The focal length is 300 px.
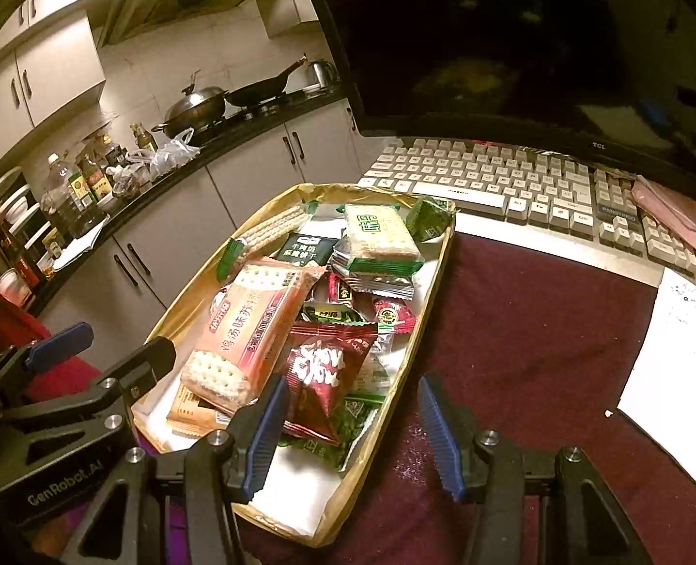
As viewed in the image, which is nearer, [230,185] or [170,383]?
[170,383]

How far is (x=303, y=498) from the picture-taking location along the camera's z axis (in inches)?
5.11

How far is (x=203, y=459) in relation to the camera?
0.062 meters

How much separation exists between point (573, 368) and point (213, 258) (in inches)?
11.35

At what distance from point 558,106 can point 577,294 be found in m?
0.240

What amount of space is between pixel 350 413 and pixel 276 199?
0.229m

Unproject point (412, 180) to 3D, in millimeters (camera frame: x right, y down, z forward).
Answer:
(72, -115, 319)

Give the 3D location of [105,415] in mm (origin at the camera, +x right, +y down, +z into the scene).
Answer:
(-78, 41, 65)

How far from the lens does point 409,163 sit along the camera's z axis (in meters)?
0.343

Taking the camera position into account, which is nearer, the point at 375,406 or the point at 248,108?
the point at 375,406

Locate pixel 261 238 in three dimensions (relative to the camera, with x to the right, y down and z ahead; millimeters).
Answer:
(-68, -35, 229)

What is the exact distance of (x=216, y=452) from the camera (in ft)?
0.215

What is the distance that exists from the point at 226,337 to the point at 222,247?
0.355 feet

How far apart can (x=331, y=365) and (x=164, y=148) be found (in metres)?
0.939

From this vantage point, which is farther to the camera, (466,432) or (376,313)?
(376,313)

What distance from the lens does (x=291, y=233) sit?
0.257 meters

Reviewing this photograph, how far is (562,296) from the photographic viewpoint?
0.610ft

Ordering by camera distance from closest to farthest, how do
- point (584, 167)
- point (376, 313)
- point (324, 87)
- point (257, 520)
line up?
point (257, 520) → point (376, 313) → point (584, 167) → point (324, 87)

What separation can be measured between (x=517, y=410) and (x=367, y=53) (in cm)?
43.2

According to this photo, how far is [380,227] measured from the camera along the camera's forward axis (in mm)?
208

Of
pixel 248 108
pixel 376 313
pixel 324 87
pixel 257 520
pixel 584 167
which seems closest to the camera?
pixel 257 520

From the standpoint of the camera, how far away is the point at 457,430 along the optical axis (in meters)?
0.077

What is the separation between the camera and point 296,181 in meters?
1.141
